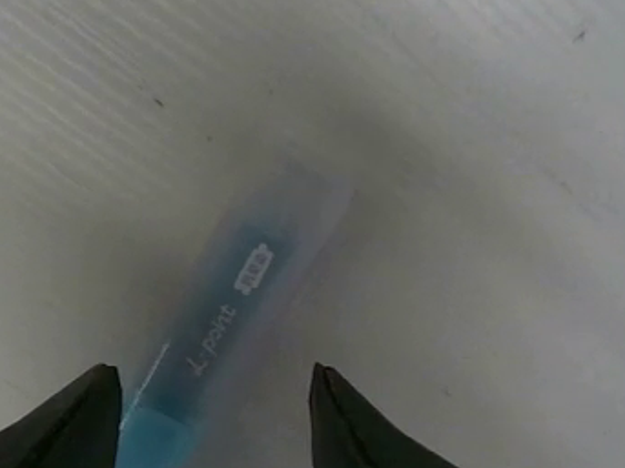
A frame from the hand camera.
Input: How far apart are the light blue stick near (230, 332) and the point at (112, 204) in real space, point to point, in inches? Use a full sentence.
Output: The point at (112, 204) lies at a distance from the light blue stick near (230, 332) of about 1.7 inches.
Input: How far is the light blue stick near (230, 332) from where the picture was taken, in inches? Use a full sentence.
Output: The z-distance from the camera to the light blue stick near (230, 332) is 6.8 inches.
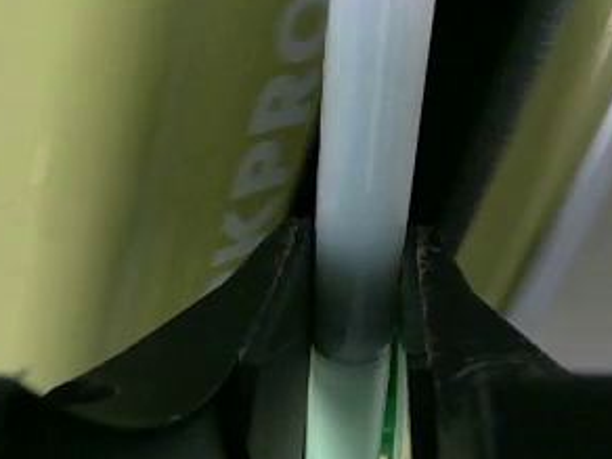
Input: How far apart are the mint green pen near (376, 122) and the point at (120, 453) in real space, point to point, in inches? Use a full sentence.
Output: The point at (120, 453) lies at a distance from the mint green pen near (376, 122) of about 3.0 inches.
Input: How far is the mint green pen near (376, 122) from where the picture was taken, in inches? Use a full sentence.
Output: The z-distance from the camera to the mint green pen near (376, 122) is 4.6 inches.
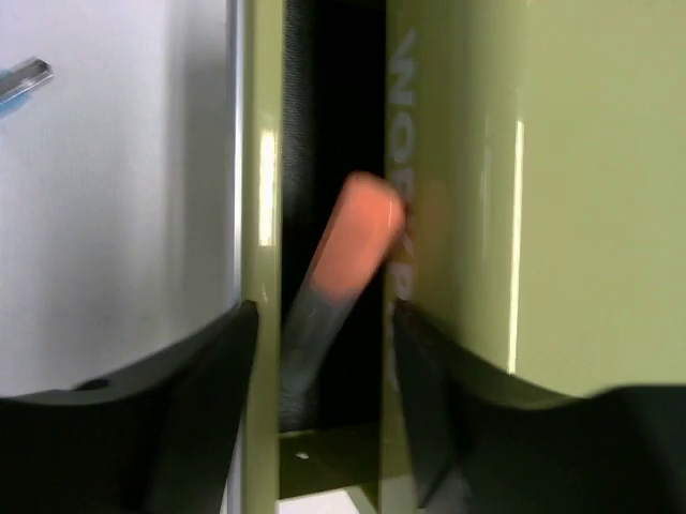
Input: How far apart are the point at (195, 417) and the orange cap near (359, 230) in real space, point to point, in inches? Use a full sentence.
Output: The orange cap near (359, 230) lies at a distance from the point at (195, 417) of about 3.3 inches.
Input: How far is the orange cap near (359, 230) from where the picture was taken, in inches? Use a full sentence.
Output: The z-distance from the camera to the orange cap near (359, 230) is 5.8 inches.
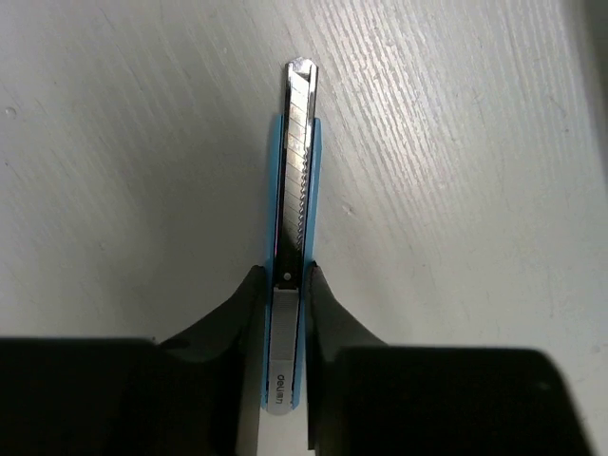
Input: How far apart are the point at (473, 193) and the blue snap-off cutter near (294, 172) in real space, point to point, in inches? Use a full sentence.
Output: The blue snap-off cutter near (294, 172) lies at a distance from the point at (473, 193) of about 2.7 inches.
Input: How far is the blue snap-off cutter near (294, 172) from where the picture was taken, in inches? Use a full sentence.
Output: The z-distance from the camera to the blue snap-off cutter near (294, 172) is 5.3 inches.
